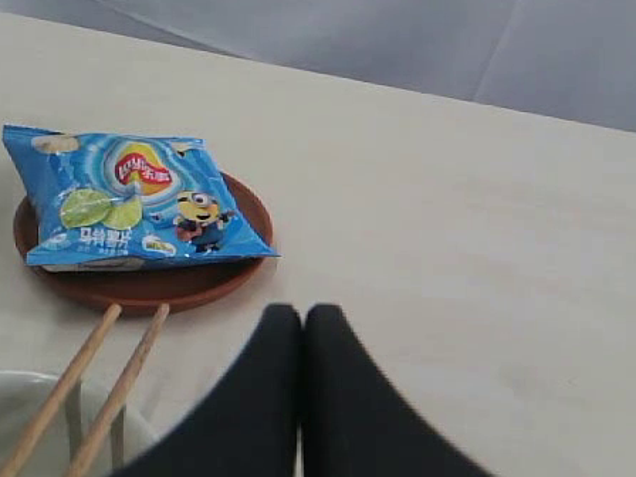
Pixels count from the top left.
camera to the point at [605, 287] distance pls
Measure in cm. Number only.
48.5
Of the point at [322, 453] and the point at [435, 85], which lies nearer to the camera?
point at [322, 453]
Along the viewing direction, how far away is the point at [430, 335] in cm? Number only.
41.5
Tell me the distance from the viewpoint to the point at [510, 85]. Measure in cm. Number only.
85.0
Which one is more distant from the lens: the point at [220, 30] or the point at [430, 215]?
point at [220, 30]
